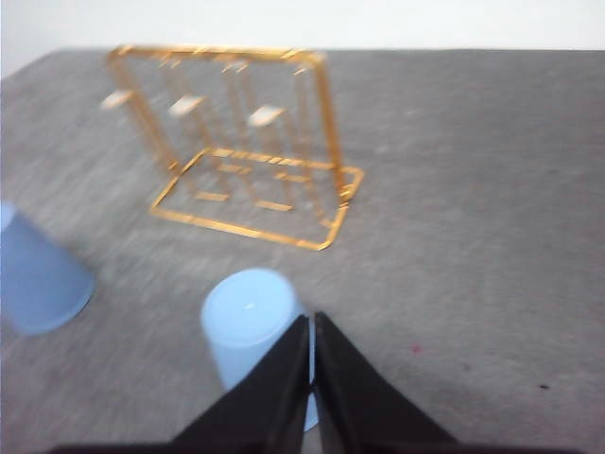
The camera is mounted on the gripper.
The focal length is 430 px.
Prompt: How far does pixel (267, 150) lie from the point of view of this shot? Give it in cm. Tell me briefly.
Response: The picture puts pixel (267, 150) at a depth of 55.3 centimetres.

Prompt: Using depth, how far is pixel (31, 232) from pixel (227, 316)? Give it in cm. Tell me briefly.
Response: The 3D distance between pixel (31, 232) and pixel (227, 316) comes to 22.6 centimetres.

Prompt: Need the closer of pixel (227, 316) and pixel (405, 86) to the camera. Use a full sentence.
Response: Between pixel (405, 86) and pixel (227, 316), the nearer to the camera turns out to be pixel (227, 316).

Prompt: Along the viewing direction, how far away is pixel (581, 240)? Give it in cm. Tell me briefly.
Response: The distance from the camera to pixel (581, 240) is 38.2 centimetres.

